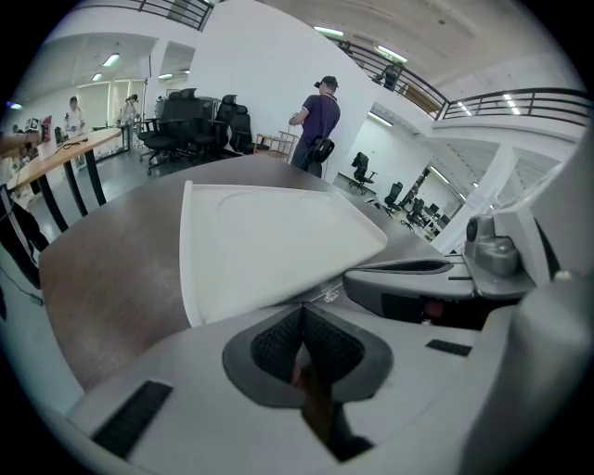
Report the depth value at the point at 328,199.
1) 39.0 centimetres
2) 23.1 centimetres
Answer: 2
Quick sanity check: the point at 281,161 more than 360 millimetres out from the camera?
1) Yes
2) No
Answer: 1
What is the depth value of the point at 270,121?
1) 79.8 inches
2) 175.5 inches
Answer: 1
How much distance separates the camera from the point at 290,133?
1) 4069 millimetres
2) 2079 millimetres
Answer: 2
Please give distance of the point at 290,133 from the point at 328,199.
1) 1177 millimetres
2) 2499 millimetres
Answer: 2
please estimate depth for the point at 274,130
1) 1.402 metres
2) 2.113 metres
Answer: 2
